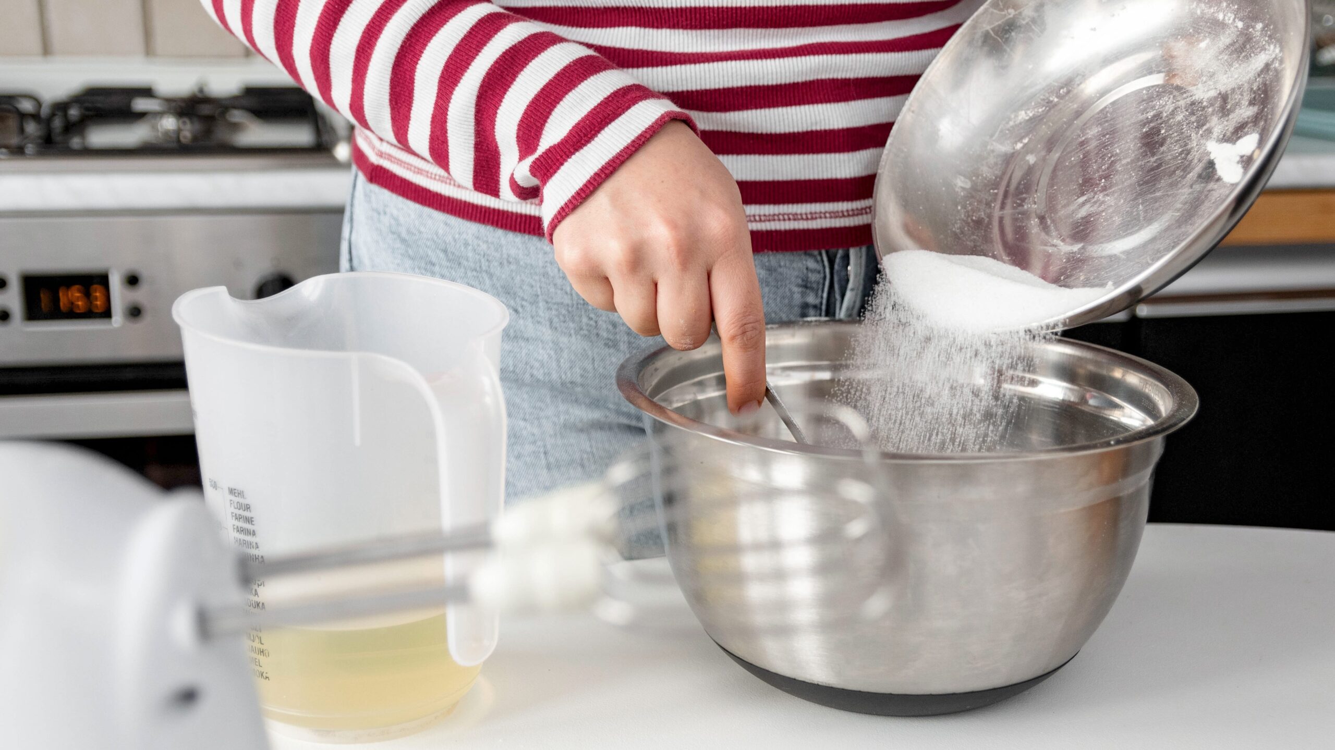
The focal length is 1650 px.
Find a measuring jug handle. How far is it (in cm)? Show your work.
Location: (470, 486)
Edges: (468, 665), (475, 342)
Size in the image = √((475 - 468)² + (665 - 342)²) = 323 px
True size ≈ 12.3 cm
Depth = focal length · true size / size in the image = 1650 · 12.3 / 323 = 62.8 cm
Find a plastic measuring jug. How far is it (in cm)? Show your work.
Location: (353, 472)
Edges: (332, 277), (380, 737)
Size in the image = √((380 - 332)² + (737 - 277)²) = 462 px
True size ≈ 18.5 cm
Depth = focal length · true size / size in the image = 1650 · 18.5 / 462 = 66.1 cm
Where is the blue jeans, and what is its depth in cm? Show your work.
Location: (566, 327)
Edges: (342, 263), (854, 315)
Size in the image = √((854 - 342)² + (315 - 263)²) = 515 px
True size ≈ 31.1 cm
Depth = focal length · true size / size in the image = 1650 · 31.1 / 515 = 99.6 cm
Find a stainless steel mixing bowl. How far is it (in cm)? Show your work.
Location: (931, 534)
Edges: (666, 526), (1143, 522)
Size in the image = √((1143 - 666)² + (526 - 522)²) = 477 px
True size ≈ 19.3 cm
Depth = focal length · true size / size in the image = 1650 · 19.3 / 477 = 66.8 cm
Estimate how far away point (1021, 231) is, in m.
0.892
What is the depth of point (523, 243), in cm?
96.8
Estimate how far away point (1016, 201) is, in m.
0.900
